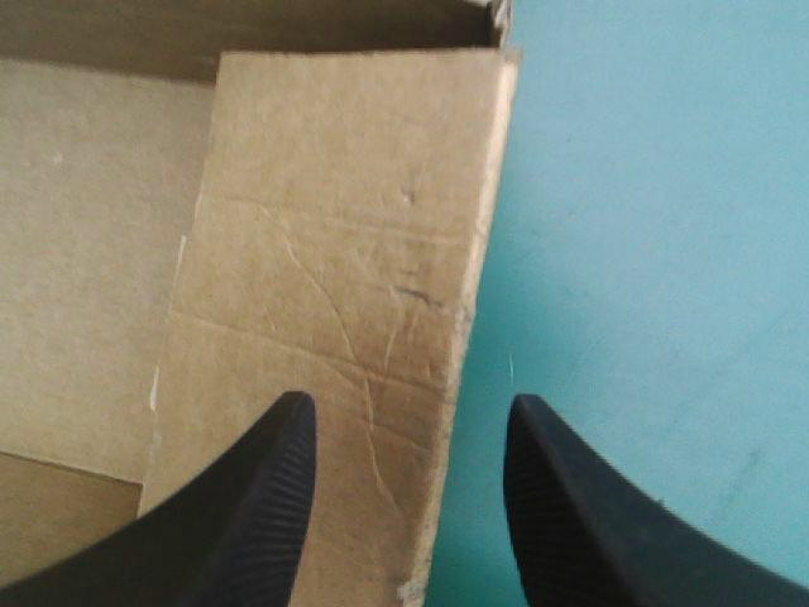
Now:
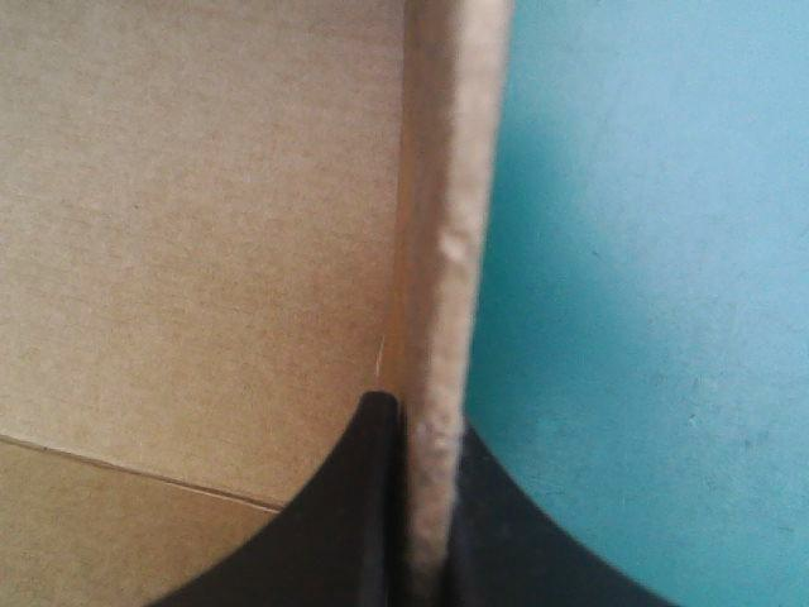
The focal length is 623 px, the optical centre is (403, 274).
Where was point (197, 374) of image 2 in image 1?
out of view
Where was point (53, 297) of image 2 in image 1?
out of view
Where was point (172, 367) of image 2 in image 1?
out of view
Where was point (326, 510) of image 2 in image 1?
on the gripper
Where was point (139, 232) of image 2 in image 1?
out of view
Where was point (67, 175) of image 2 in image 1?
out of view
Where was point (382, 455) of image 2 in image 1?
on the gripper
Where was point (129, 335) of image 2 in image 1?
out of view
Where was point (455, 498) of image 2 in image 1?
on the gripper
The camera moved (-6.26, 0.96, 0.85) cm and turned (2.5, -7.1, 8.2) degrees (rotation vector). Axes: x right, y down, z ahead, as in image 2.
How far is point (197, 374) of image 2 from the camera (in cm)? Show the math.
In image 1: out of view, so can't triangulate
Depth by eye ≈ 19.2 cm
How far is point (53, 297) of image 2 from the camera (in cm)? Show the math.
In image 1: out of view, so can't triangulate
Depth by eye ≈ 20.0 cm
